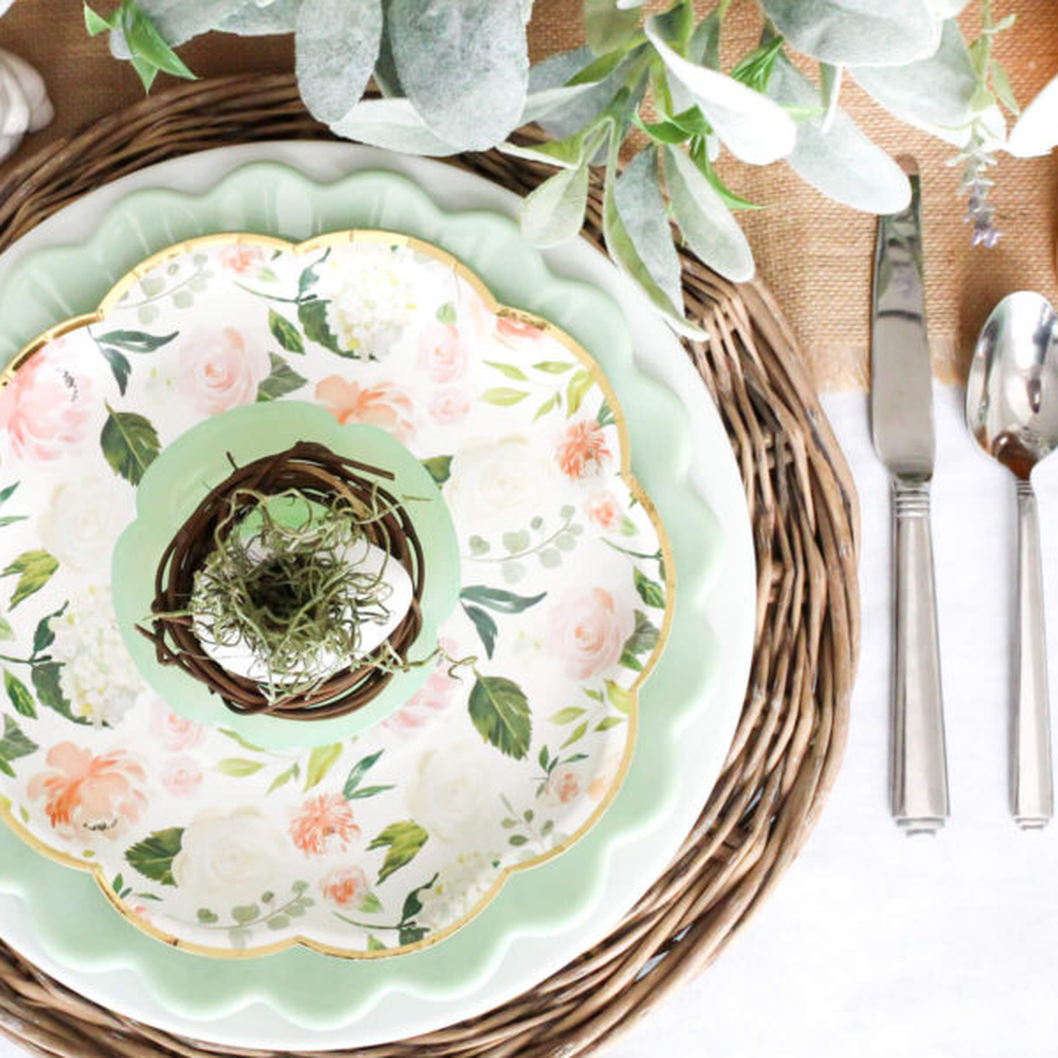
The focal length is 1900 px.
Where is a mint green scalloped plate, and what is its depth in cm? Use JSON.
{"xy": [73, 894], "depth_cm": 59.8}
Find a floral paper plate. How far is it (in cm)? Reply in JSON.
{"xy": [376, 767], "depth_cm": 61.7}
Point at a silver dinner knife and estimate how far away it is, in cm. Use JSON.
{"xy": [912, 510], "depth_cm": 65.5}
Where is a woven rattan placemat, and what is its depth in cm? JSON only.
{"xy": [582, 988], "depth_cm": 62.8}
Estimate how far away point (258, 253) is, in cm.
60.9
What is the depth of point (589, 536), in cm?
60.6
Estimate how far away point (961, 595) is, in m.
0.666
